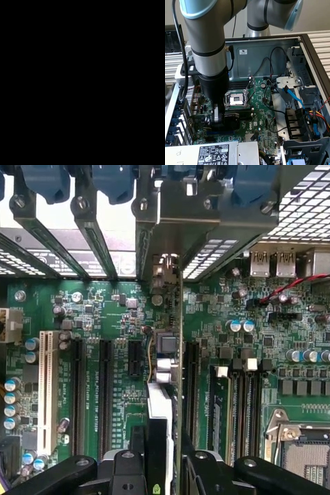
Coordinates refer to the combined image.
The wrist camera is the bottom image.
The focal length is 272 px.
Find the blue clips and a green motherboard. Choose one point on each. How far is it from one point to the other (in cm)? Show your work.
Blue clips: at (49, 183), depth ≈ 7.8 cm
Green motherboard: at (118, 302), depth ≈ 19.9 cm
Gap in the image plane ≈ 2.4 cm
Depth gap = 19.9 - 7.8 = 12.1 cm
Total distance = √(gap in the image plane² + depth gap²) = √(2.4² + 12.1²) = 12.3 cm
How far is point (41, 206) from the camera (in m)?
0.091
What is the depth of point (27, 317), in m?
0.198
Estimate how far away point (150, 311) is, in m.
0.199
